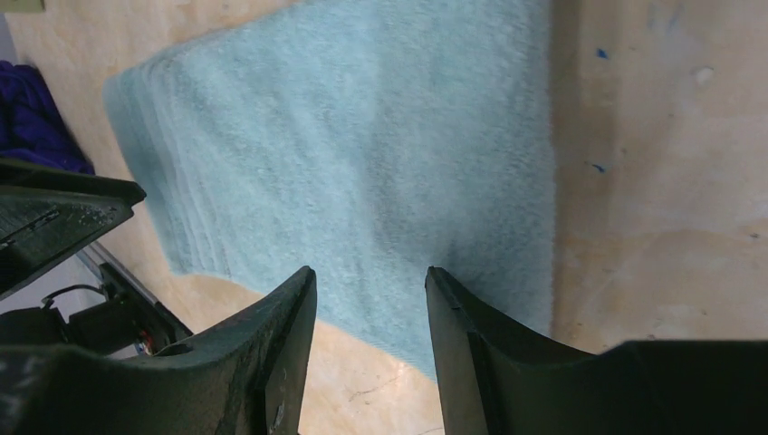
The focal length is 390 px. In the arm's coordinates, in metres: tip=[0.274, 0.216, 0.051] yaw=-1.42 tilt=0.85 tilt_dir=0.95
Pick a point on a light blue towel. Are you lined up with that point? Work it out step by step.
Light blue towel: at (331, 131)
Where the gripper would land if lowered straight down: (417, 250)
Error right in the image ≈ -0.044 m
Error up in the image ≈ 0.048 m
Image right, in the arm's axes = (cos(yaw), sin(yaw)) = (cos(-1.42), sin(-1.42)) = (0.150, -0.989)
Image up, in the arm's axes = (-sin(yaw), cos(yaw)) = (0.989, 0.150)
Move = error right × image right + error up × image up = -0.044 × (0.150, -0.989) + 0.048 × (0.989, 0.150) = (0.041, 0.051) m
New position = tip + move = (0.274, 0.216) + (0.041, 0.051) = (0.315, 0.267) m
Distance to move = √(0.041² + 0.051²) = 0.065 m
Lined up (within 0.02 m)? 0.065 ≥ 0.02, so no
